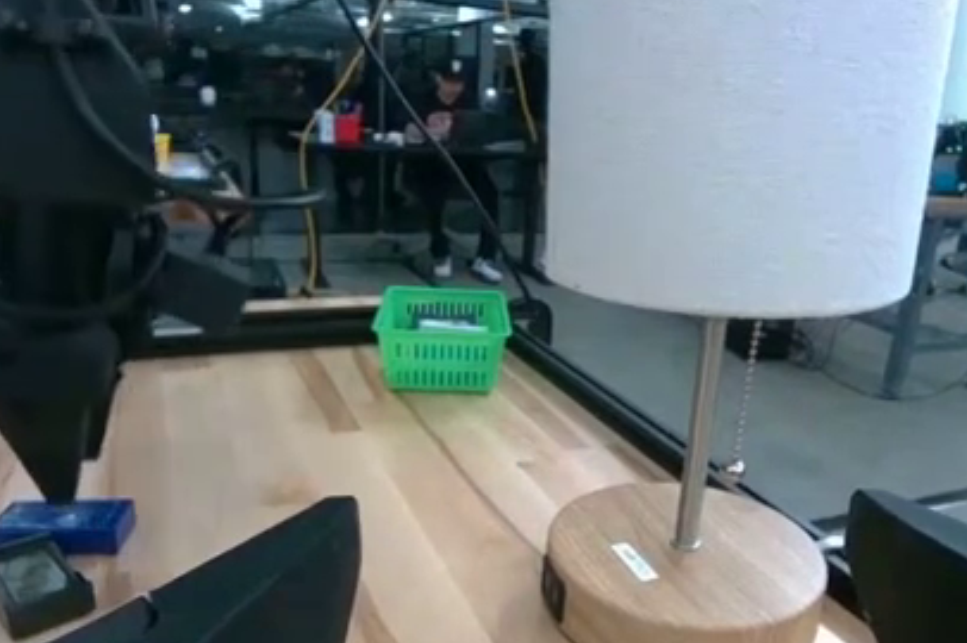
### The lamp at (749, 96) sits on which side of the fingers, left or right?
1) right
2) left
1

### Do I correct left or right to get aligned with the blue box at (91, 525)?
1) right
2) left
2

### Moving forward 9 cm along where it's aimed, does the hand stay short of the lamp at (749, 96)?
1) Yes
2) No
1

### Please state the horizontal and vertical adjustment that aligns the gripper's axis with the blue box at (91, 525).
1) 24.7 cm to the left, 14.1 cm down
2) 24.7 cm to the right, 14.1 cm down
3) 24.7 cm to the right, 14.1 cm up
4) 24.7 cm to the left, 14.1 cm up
1

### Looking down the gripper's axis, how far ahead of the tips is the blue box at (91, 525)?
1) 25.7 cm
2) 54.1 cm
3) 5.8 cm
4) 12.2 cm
1

